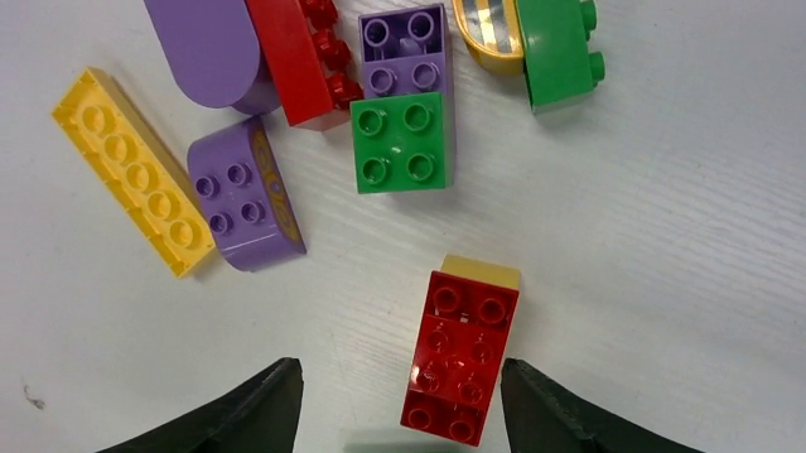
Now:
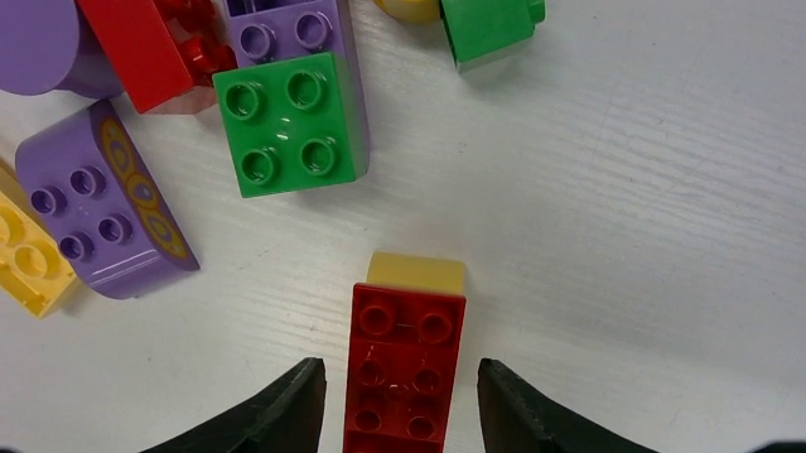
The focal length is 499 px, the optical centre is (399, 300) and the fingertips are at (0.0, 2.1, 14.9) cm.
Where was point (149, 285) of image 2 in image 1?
[265, 262]
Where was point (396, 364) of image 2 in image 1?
[457, 338]
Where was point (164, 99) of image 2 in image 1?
[310, 117]
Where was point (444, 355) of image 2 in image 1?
[496, 335]
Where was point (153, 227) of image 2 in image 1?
[279, 215]
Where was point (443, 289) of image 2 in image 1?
[501, 284]
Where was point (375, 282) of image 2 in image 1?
[447, 272]
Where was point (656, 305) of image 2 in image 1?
[687, 322]
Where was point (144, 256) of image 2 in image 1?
[269, 237]
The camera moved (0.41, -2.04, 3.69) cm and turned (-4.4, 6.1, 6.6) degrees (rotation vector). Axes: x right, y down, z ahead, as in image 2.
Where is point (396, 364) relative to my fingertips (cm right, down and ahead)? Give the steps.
In image 1: (457, 338)
Lens distortion: small
Without the rotation = (457, 338) rotated by (4.4, -6.1, -6.6) degrees = (405, 296)
Disparity in y = 296 - 364 = -68 px
Pixels from centre = 296 - 300 = -4 px
Depth = (focal length * move down - pixels from centre * move ahead) / disparity = (499 * (-2.04) - (-4) * 3.69) / (-68) = (-1017.96 - (-14.76)) / (-68) = -1003.2 / (-68) = 14.8 cm
Right of the camera = (x - centre x) * depth / focal length = (396 - 399) * 14.8 / 499 = -0.1 cm
Down from the camera = (y - centre y) * depth / focal length = (364 - 300) * 14.8 / 499 = 1.9 cm
From the fingertips = (right, down, depth) - fingertips = (-0.1, 1.9, 14.8) - (0.0, 2.1, 14.9) = (-0.1, -0.2, -0.1) cm
Between the fingers? yes
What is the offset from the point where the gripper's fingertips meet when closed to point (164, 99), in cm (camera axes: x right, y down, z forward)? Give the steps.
In image 1: (310, 117)
Lens distortion: small
Without the rotation = (310, 117) rotated by (4.4, -6.1, -6.6) degrees = (226, 82)
Disparity in x = 226 - 164 = 62 px
Pixels from centre = 226 - 399 = -173 px
Depth = (focal length * move right - pixels from centre * move ahead) / disparity = (499 * 0.41 - (-173) * 3.69) / 62 = (204.59 - (-638.37)) / 62 = 842.96 / 62 = 13.6 cm
Right of the camera: about -6.5 cm
Down from the camera: about -5.6 cm
From the fingertips = (right, down, depth) - fingertips = (-6.5, -5.6, 13.6) - (0.0, 2.1, 14.9) = (-6.5, -7.7, -1.3) cm
Between the fingers? no
